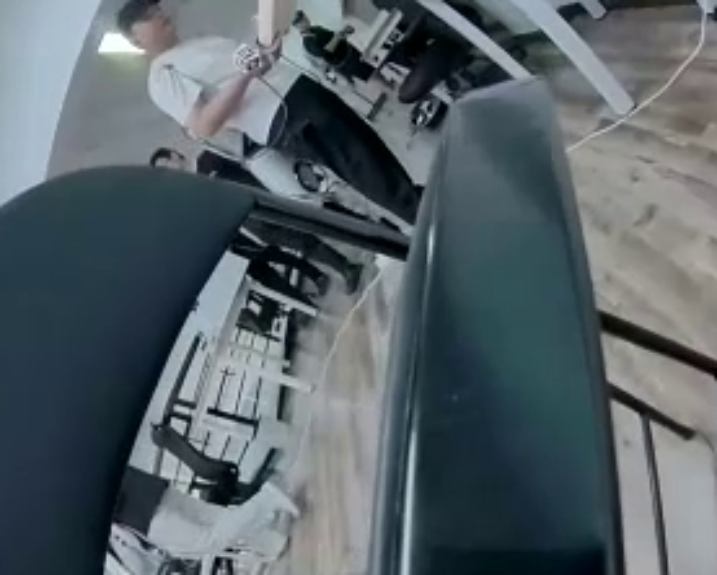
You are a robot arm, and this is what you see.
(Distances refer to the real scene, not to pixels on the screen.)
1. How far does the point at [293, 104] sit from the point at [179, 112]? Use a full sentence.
A string stretched from the point at [179, 112] to the point at [293, 104] would measure 49.1 cm.
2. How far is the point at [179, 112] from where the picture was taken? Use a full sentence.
The point at [179, 112] is at a depth of 173.3 cm.
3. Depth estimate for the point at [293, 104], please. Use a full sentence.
In camera coordinates, the point at [293, 104] has a depth of 178.2 cm.
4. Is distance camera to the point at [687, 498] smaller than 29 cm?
no
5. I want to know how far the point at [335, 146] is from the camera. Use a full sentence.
Along the camera's viewing axis, the point at [335, 146] is 183.8 cm out.
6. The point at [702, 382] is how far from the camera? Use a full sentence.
The point at [702, 382] appears at a camera distance of 53.2 cm.
